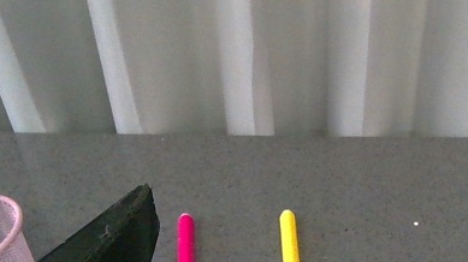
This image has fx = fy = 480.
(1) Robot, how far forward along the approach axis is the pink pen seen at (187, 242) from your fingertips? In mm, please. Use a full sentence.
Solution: Along the tool axis, the pink pen seen at (187, 242) sits beyond the tool tip by 258 mm.
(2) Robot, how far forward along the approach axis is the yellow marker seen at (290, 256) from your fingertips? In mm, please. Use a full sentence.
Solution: Along the tool axis, the yellow marker seen at (290, 256) sits beyond the tool tip by 240 mm.
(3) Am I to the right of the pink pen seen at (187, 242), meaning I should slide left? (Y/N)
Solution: Y
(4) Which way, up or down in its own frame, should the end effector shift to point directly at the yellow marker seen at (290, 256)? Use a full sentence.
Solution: In the gripper's own frame, the vertical direction toward the yellow marker seen at (290, 256) is down.
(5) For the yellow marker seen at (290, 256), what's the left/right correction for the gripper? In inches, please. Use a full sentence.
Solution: Compared with the fingertips, the yellow marker seen at (290, 256) sits off to the side by 0.9 in left.
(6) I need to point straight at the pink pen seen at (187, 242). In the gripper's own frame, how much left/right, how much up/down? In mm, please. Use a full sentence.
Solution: To center the pink pen seen at (187, 242) on the tool axis, the gripper moves 126 mm left and 291 mm down.
